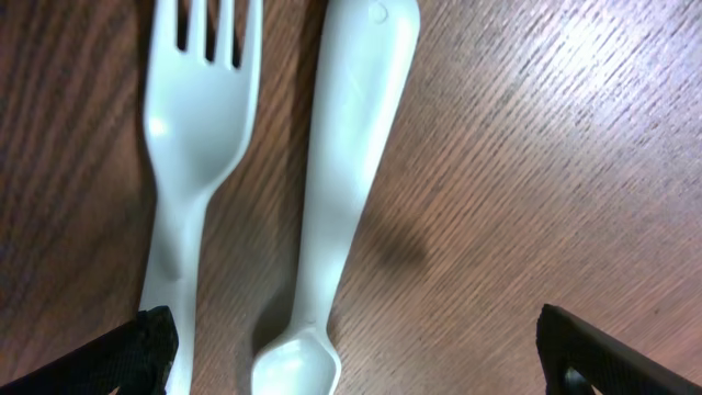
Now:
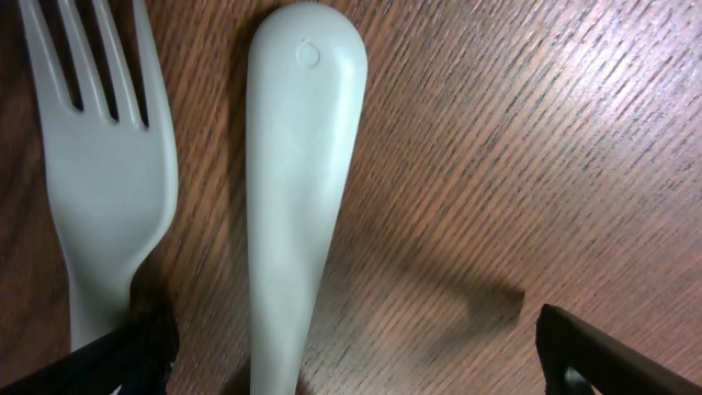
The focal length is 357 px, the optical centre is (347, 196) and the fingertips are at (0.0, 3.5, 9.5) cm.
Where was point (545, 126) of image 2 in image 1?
[550, 86]
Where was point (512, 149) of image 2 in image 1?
[522, 104]
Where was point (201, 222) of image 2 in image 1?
[263, 156]
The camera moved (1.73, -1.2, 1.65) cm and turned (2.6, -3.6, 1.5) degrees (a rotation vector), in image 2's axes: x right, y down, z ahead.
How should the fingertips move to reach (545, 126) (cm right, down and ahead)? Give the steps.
Match in image 1: (550, 86)
Lens distortion: small
Corrected for the turn = (550, 86) rotated by (-2.6, 3.6, -1.5) degrees = (575, 94)
Shift in y = 94 - 126 = -32 px
Pixels from centre = 94 - 196 = -102 px
Depth = (focal length · move down - pixels from centre · move ahead) / shift = (357 · (-1.2) - (-102) · 1.65) / (-32) = (-428.4 - (-168.3)) / (-32) = -260.1 / (-32) = 8.1 cm
Right of the camera = (x - centre x) · depth / focal length = (545 - 347) · 8.1 / 357 = 4.5 cm
Down from the camera = (y - centre y) · depth / focal length = (126 - 196) · 8.1 / 357 = -1.6 cm
Offset = (right, down, depth) - fingertips = (4.5, -1.6, 8.1) - (0.0, 3.5, 9.5) = (4.5, -5.1, -1.4) cm
Between the fingers? no
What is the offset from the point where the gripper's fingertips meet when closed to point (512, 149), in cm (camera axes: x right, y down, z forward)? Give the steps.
Match in image 1: (522, 104)
Lens distortion: small
Corrected for the turn = (522, 104) rotated by (-2.6, 3.6, -1.5) degrees = (546, 113)
Shift in y = 113 - 149 = -36 px
Pixels from centre = 113 - 196 = -83 px
Depth = (focal length · move down - pixels from centre · move ahead) / shift = (357 · (-1.2) - (-83) · 1.65) / (-36) = (-428.4 - (-136.95)) / (-36) = -291.45 / (-36) = 8.1 cm
Right of the camera = (x - centre x) · depth / focal length = (512 - 347) · 8.1 / 357 = 3.7 cm
Down from the camera = (y - centre y) · depth / focal length = (149 - 196) · 8.1 / 357 = -1.1 cm
Offset = (right, down, depth) - fingertips = (3.7, -1.1, 8.1) - (0.0, 3.5, 9.5) = (3.7, -4.6, -1.4) cm
Between the fingers? no
